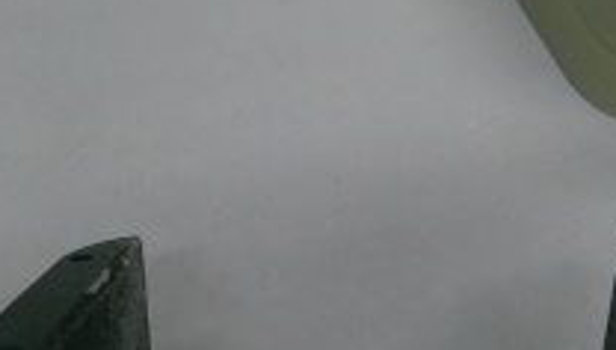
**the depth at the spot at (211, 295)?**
~0.114 meters

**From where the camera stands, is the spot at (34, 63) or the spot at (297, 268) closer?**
The spot at (297, 268)

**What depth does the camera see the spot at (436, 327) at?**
~0.111 meters

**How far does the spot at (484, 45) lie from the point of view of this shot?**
~0.147 meters

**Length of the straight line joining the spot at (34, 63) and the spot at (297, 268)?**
~0.076 meters

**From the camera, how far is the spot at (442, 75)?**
~0.142 meters

